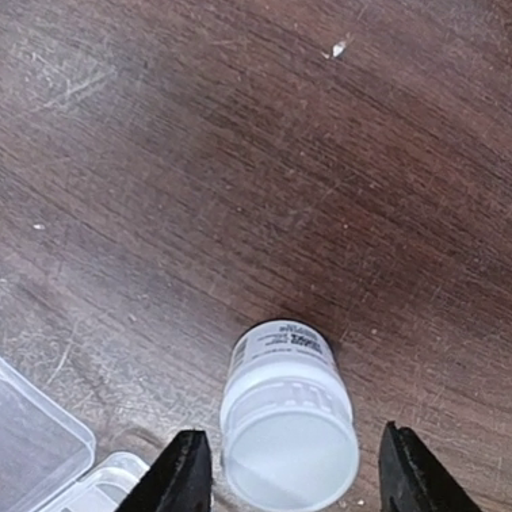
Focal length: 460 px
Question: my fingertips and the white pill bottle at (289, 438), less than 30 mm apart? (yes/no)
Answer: Yes

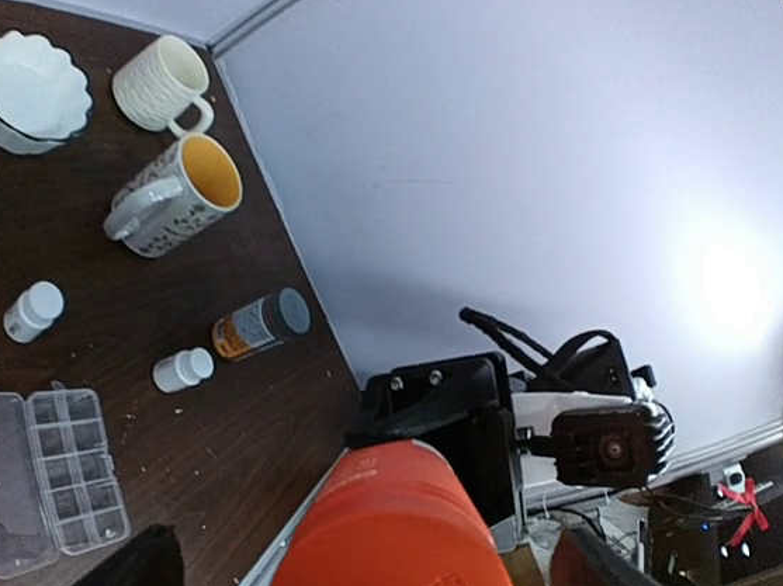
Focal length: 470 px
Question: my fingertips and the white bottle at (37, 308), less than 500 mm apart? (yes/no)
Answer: Yes

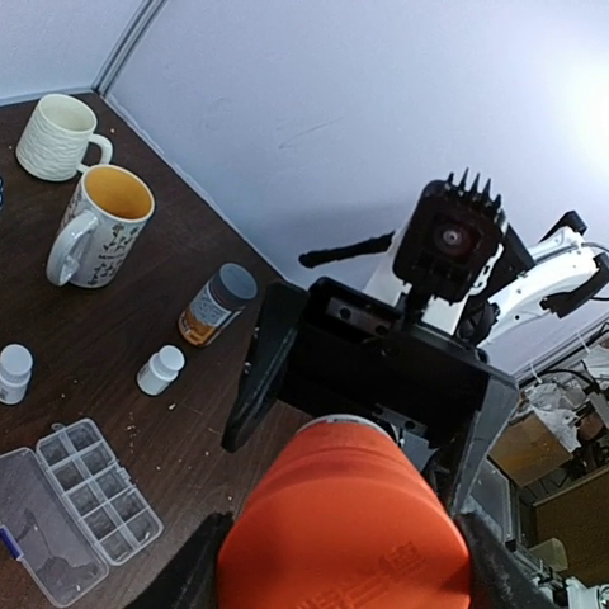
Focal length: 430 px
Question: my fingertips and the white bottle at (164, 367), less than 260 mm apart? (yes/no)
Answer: No

